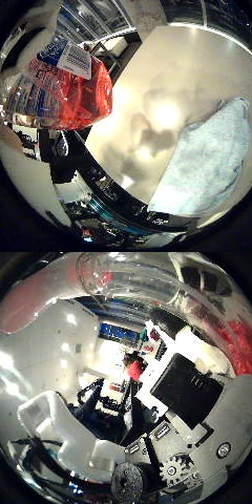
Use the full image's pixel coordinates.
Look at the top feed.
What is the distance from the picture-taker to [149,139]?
0.817 feet

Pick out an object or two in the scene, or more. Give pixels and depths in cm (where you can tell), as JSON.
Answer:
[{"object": "table", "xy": [175, 67], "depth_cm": 21.3}, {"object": "spray bottle", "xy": [62, 89]}, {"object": "cloth", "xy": [211, 158]}]

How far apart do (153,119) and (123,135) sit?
0.12m

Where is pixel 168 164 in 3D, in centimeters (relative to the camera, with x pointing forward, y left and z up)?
(20.9, -11.9, -11.9)

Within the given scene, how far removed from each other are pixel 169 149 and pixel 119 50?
6.270ft

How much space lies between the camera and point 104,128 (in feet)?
1.15

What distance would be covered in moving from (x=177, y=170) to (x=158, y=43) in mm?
582

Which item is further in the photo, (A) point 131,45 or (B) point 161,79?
(A) point 131,45

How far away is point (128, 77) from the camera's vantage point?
322 mm

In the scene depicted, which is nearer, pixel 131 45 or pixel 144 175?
pixel 144 175

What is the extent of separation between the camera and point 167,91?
0.23 m

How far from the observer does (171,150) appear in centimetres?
21.1

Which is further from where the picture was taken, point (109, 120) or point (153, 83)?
point (109, 120)

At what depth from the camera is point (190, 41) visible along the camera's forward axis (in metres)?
0.16

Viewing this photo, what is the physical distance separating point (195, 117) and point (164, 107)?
104 mm

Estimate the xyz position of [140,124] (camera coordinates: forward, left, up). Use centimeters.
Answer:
(27.0, -4.8, 0.4)

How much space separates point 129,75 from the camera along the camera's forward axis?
0.32m

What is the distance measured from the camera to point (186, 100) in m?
0.20
